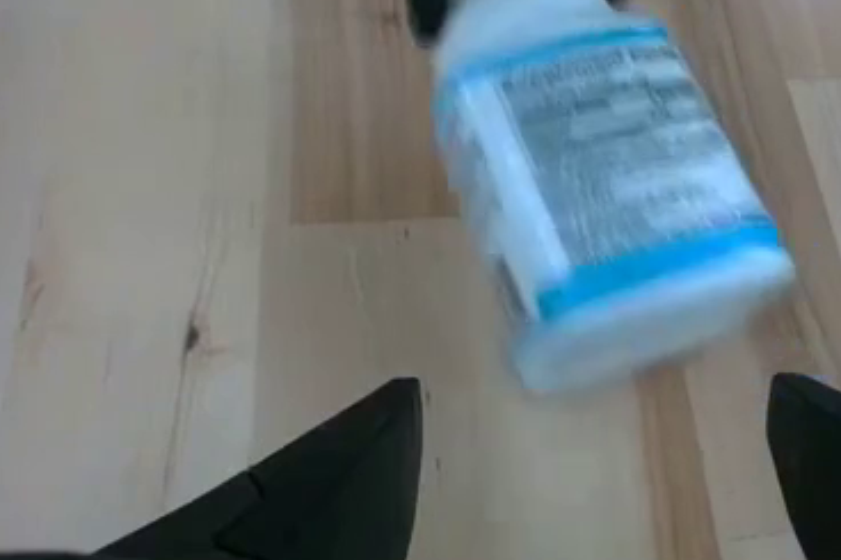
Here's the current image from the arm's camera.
The gripper tips — how far from the white bottle (cm)?
3.7
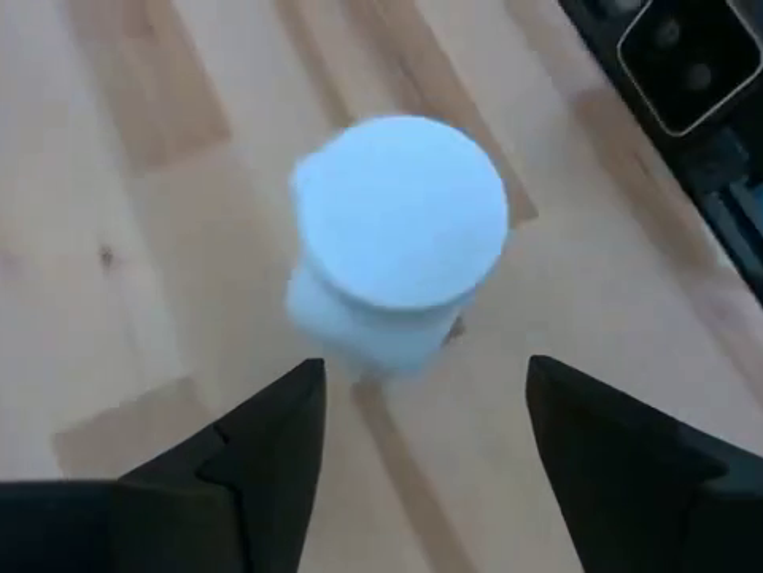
The gripper tips — how far from the white bottle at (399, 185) (cm)?
4.2
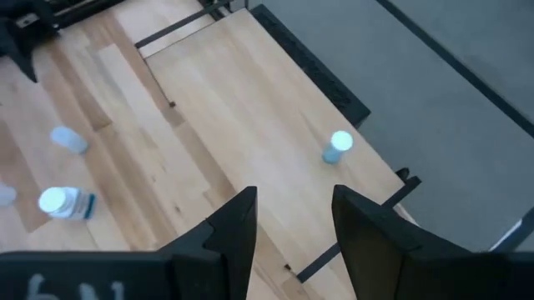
The gripper tips — how far from the small pale-blue-capped bottle at (342, 142) (cm)?
23.3
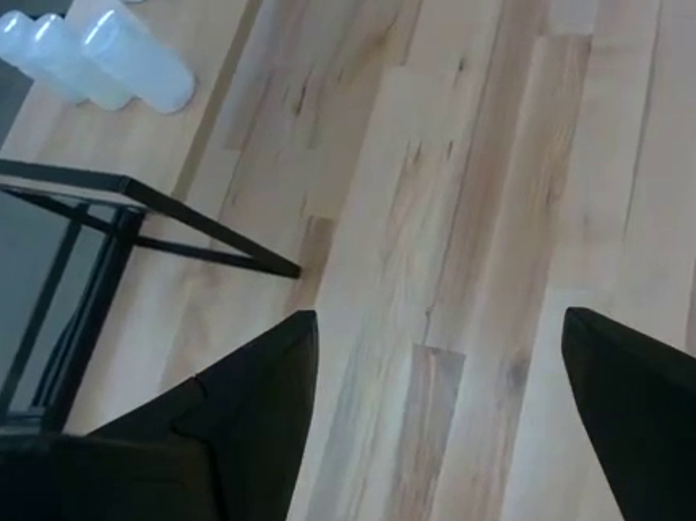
The gripper tips — how far from the smooth white plastic bottle at (8, 36) (cm)?
36.8
